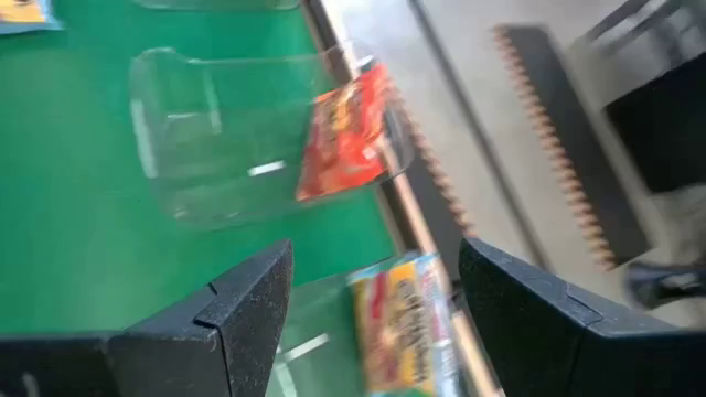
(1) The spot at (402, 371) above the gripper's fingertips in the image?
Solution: No.
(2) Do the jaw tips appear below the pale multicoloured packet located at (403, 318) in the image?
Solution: No.
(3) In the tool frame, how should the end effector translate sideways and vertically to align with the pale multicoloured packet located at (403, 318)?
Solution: 39 mm right, then 173 mm down.
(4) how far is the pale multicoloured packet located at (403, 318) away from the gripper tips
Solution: 258 mm.
